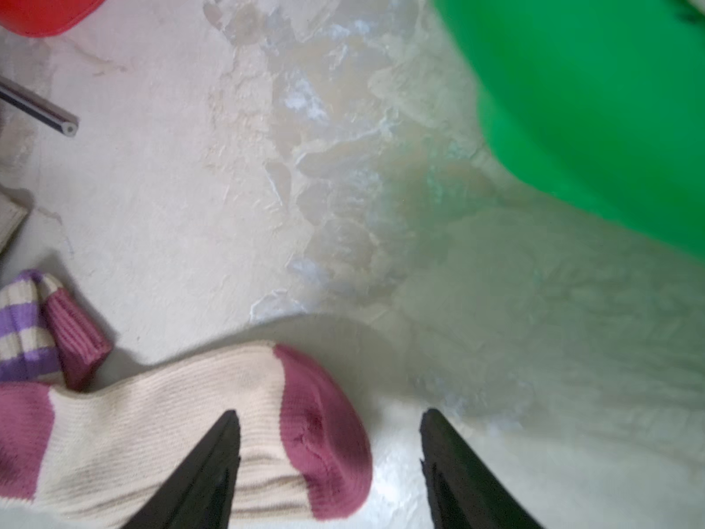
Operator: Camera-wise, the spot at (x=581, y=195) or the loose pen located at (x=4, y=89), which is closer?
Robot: The spot at (x=581, y=195) is nearer.
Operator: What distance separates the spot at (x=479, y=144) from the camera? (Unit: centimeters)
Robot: 12.8 centimeters.
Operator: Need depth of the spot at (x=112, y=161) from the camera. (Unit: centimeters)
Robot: 14.3 centimeters from the camera.
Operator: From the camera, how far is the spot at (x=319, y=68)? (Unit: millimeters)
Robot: It's roughly 134 millimeters from the lens.
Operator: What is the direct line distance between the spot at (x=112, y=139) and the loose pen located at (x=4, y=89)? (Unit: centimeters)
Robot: 7.1 centimeters
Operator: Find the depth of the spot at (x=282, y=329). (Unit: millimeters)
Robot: It's 134 millimeters away.
